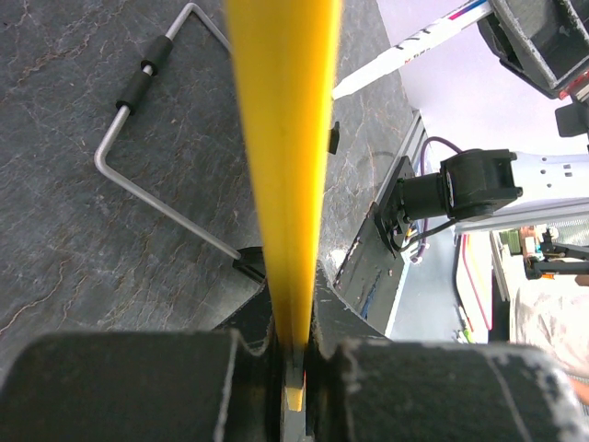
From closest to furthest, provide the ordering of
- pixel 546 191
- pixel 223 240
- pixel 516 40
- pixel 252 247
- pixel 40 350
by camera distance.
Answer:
pixel 40 350 → pixel 516 40 → pixel 223 240 → pixel 252 247 → pixel 546 191

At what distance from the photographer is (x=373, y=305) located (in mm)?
419

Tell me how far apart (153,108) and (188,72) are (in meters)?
0.044

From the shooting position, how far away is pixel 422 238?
1.799ft

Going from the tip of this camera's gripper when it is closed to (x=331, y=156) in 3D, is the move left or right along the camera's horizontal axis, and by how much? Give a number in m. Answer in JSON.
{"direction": "right", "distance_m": 0.037}

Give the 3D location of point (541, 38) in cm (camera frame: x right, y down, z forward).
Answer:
(12.4, -9.5, 18.4)

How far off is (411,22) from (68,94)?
655 mm

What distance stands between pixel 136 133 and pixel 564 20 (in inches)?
9.12

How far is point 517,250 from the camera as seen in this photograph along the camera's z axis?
1430 millimetres

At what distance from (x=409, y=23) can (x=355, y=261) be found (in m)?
0.505

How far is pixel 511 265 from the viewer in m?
1.424

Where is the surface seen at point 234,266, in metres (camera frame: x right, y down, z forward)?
(-0.045, 0.031, 0.248)

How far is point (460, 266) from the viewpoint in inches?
32.54

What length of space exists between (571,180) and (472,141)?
1.241 ft

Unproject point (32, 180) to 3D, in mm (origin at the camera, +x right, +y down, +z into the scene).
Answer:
(-117, -18, 156)

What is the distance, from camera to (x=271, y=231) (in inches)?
2.13

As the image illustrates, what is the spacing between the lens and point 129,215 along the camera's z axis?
19.1cm

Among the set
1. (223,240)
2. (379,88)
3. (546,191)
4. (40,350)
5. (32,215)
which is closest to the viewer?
(40,350)

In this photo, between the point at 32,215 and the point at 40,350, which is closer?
the point at 40,350

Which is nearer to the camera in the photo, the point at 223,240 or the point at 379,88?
the point at 223,240

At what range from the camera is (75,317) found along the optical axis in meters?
0.161

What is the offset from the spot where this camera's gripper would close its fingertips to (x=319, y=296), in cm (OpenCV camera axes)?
(0.8, 0.2, -4.8)

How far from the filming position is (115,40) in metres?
0.199

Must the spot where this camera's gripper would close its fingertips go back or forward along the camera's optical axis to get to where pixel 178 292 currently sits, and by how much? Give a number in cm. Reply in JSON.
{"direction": "forward", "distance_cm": 5.9}

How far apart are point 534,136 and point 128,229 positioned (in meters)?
0.809

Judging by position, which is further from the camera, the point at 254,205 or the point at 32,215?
the point at 254,205

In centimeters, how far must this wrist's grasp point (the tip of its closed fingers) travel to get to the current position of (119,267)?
9.5
